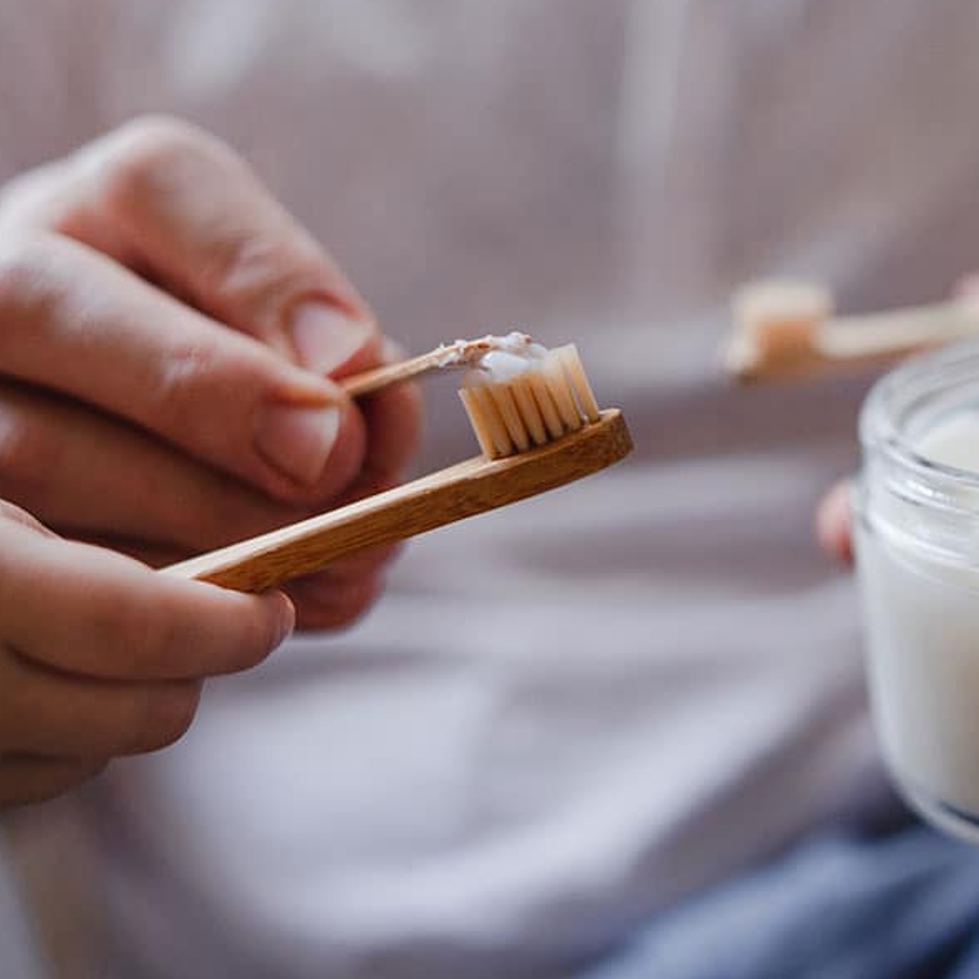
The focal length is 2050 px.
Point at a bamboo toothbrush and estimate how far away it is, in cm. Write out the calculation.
Location: (509, 462)
Edges: (171, 573), (588, 386)
Span in pixels = sqrt((588 - 171)**2 + (573 - 386)**2) = 457 px
True span ~ 6.4 cm
Depth = focal length * true span / span in pixels = 2050 * 6.4 / 457 = 28.7 cm
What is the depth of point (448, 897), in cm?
46.2
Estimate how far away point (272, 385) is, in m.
0.310
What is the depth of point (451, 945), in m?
0.457
